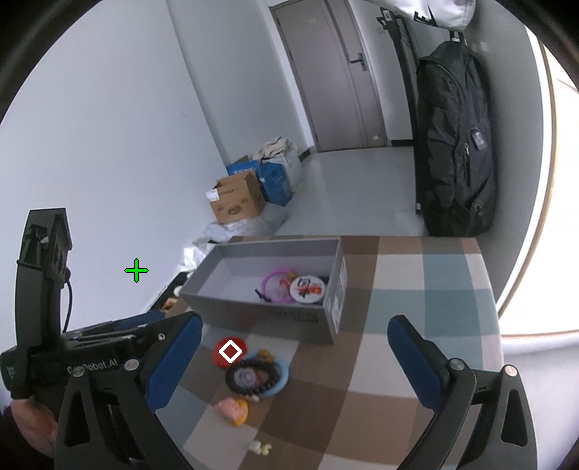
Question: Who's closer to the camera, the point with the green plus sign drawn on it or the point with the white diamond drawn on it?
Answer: the point with the white diamond drawn on it

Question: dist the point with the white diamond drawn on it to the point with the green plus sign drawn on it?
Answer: around 922 millimeters

